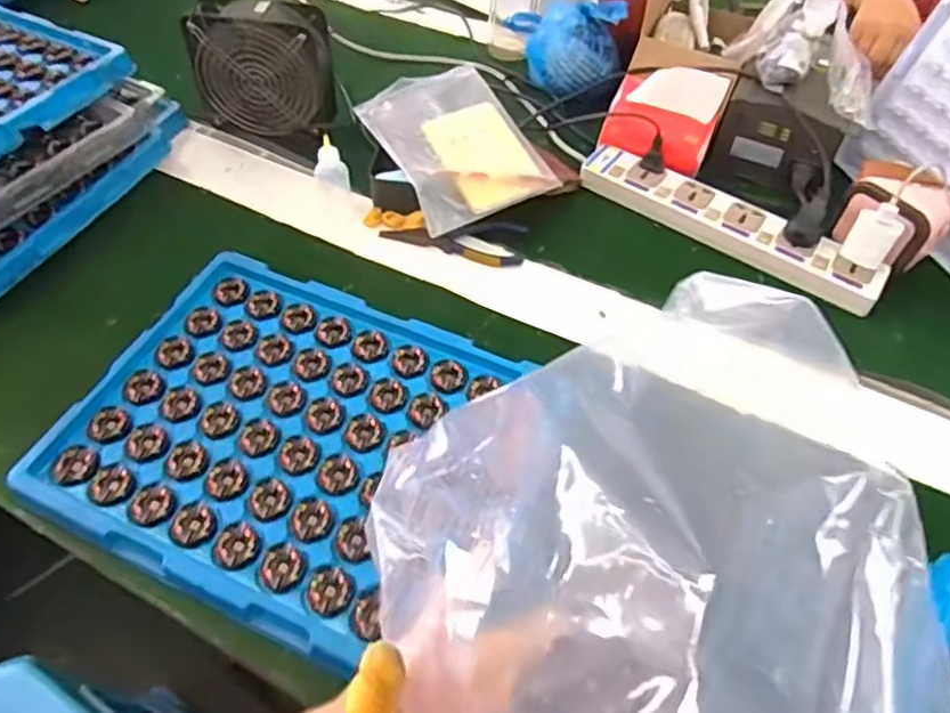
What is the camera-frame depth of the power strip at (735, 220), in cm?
73.2
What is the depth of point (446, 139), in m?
0.718
